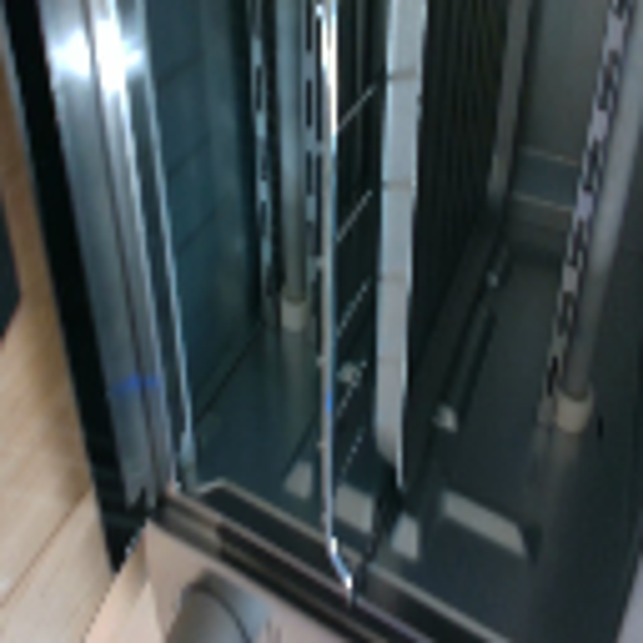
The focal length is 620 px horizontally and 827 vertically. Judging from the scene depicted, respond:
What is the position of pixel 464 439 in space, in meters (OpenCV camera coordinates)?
(0.061, 0.038, 0.266)

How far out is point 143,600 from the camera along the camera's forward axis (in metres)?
0.308

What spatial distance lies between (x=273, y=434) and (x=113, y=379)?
0.258 feet

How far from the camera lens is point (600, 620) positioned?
216mm

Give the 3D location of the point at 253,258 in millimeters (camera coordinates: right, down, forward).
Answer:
(-33, -22, 301)

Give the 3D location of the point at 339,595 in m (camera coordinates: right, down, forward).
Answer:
(0.006, 0.076, 0.230)

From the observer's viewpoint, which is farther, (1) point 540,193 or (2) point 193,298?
(1) point 540,193

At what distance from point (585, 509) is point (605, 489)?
0.50 inches

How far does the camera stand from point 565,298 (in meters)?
0.249

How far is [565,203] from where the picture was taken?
36.7 centimetres

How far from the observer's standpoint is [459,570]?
0.228 meters

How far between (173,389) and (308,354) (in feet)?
0.256

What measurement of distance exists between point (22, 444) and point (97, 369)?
3.8 cm

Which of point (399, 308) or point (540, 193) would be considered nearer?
point (399, 308)

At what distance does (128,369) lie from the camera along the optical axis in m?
0.223

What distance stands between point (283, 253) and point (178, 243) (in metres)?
0.070

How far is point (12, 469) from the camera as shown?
0.219m

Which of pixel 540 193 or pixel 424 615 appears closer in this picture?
pixel 424 615

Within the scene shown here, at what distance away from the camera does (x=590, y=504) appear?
0.804 ft

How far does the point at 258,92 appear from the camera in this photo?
0.267 m

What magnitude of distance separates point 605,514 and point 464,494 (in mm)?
53
